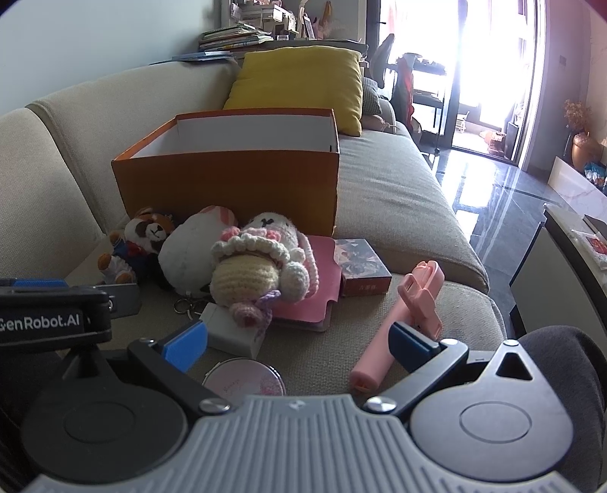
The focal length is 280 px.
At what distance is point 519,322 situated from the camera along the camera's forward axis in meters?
0.64

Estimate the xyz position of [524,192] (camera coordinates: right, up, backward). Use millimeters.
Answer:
(1672, 479, -1559)

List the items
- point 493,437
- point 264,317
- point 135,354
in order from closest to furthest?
point 493,437
point 135,354
point 264,317

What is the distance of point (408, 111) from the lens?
1491 millimetres

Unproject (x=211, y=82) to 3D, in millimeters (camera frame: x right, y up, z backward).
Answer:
(-284, 579, -779)

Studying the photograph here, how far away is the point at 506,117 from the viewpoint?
2.06m

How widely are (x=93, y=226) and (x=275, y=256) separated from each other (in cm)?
37.2

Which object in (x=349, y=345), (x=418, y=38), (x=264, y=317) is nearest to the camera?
(x=264, y=317)

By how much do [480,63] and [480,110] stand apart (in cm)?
50.1

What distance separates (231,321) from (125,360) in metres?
0.15

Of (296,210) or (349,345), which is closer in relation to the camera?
(349,345)

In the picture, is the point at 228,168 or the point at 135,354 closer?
the point at 135,354

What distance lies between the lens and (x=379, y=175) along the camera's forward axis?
1.690ft

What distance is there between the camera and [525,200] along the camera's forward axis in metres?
1.46

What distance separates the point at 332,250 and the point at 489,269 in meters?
0.94

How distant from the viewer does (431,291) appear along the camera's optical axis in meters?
0.25

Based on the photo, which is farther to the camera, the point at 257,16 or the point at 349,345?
the point at 257,16

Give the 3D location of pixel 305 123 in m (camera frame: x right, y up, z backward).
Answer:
(0.015, 0.223, -0.437)

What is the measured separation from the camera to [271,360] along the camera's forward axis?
233 millimetres

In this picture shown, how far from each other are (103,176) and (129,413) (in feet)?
1.70

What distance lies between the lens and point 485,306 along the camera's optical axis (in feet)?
0.95

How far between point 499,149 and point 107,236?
3.13m

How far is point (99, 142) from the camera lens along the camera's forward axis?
40.3 cm
